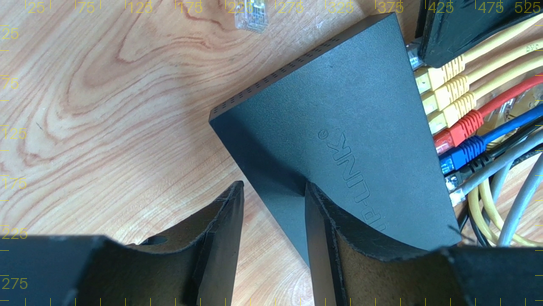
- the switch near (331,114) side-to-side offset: 2.9 cm to the right
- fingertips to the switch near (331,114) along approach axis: 2.3 cm
